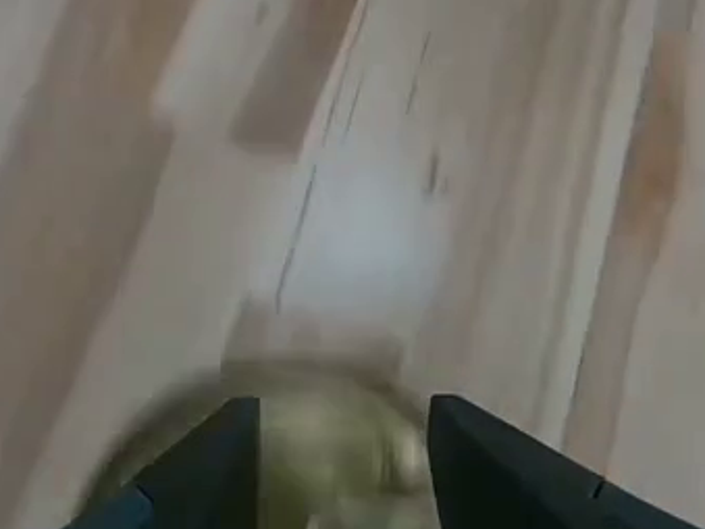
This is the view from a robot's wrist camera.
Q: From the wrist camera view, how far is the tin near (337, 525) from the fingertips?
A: Roughly 5.8 cm.
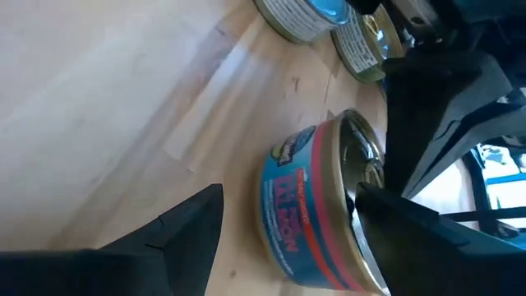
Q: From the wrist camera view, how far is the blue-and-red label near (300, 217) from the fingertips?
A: Roughly 1.1 cm.
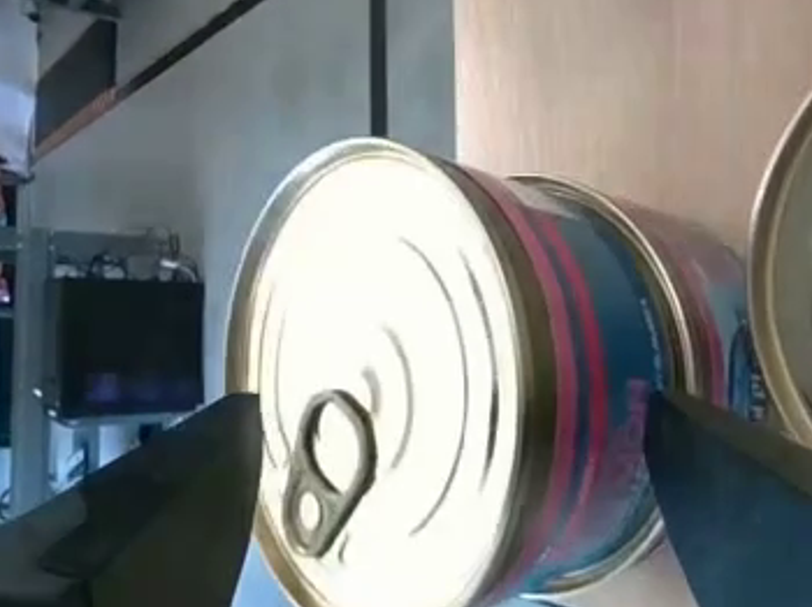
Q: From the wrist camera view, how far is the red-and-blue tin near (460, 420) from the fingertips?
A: Roughly 0.4 cm.
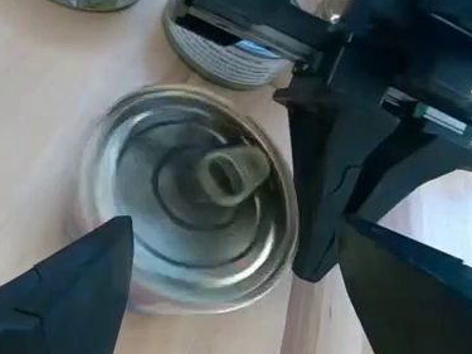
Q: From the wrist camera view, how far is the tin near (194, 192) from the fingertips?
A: Roughly 5.3 cm.
